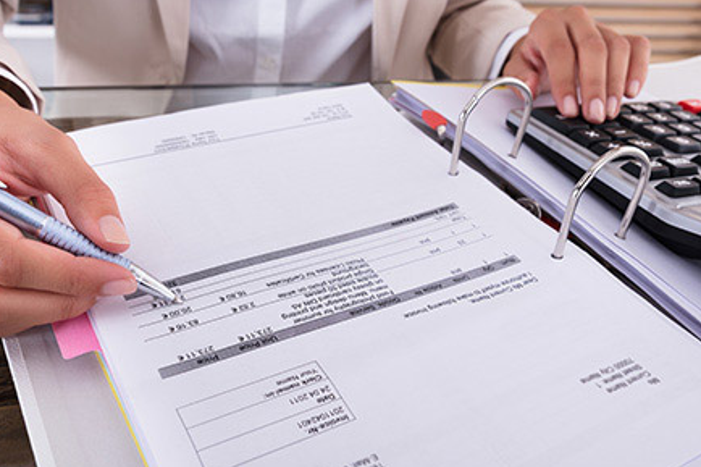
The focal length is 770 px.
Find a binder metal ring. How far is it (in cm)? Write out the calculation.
Location: (590, 178)
Opposite edges: (551, 256), (643, 151)
Span in the image = √((643 - 551)² + (256 - 151)²) = 140 px
Physical span ≈ 4.8 cm
Depth = focal length × physical span / span in the image = 770 × 4.8 / 140 = 26.4 cm
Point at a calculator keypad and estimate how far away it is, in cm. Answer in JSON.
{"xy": [700, 149], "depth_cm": 31.1}
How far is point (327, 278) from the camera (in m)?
0.245
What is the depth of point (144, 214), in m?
0.268
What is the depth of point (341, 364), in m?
0.214
